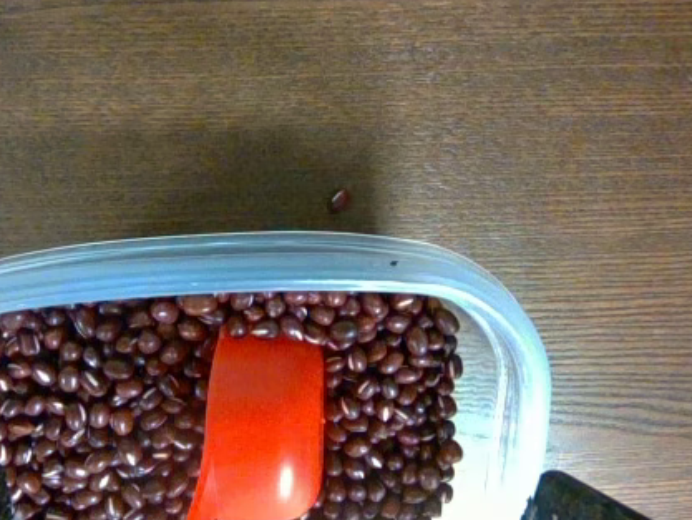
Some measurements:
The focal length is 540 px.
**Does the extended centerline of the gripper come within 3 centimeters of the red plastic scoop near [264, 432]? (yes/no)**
Yes

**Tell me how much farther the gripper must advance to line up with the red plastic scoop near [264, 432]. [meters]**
Still 0.039 meters.

